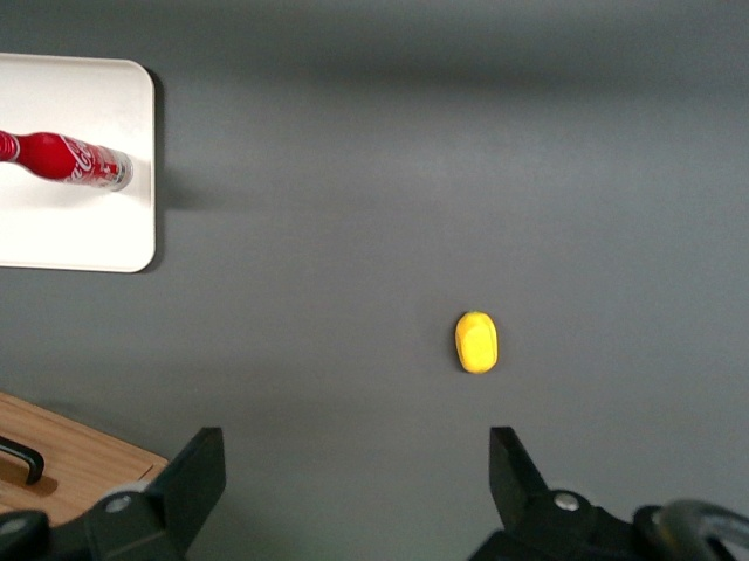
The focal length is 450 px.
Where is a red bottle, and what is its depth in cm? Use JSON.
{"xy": [68, 160], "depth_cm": 46.7}
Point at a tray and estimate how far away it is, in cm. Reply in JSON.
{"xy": [71, 235], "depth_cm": 58.6}
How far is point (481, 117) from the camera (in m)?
0.571
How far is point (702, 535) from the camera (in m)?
0.084
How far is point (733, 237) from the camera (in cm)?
59.0
